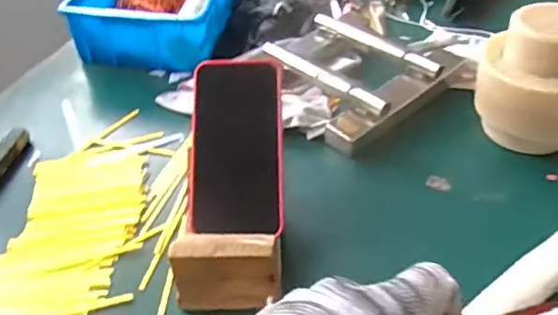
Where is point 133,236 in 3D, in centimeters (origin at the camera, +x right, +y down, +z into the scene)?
(-13.7, 7.4, 52.0)

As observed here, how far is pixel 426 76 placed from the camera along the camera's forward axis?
642mm

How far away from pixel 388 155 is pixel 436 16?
0.31 metres

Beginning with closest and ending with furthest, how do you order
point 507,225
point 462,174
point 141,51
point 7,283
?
point 7,283, point 507,225, point 462,174, point 141,51

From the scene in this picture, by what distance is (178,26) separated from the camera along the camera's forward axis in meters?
0.70

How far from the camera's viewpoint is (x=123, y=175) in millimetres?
579

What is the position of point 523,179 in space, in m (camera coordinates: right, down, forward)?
(0.231, 0.020, 0.565)

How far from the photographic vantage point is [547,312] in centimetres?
25.4

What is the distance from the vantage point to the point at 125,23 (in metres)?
0.70

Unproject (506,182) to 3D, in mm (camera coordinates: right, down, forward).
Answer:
(215, 23, 564)

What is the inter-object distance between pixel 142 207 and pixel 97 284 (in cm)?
9.6

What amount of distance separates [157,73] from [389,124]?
1.014 ft

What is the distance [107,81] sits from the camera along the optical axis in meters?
0.76

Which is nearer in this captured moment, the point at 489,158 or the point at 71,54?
the point at 489,158

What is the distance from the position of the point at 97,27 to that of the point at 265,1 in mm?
229

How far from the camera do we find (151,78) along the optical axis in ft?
2.42

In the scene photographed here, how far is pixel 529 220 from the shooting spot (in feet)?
1.72

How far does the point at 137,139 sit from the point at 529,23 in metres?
0.41

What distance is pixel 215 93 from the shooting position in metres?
0.52

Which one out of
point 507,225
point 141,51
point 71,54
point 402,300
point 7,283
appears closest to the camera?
point 402,300

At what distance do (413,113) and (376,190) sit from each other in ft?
0.45

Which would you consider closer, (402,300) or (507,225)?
(402,300)
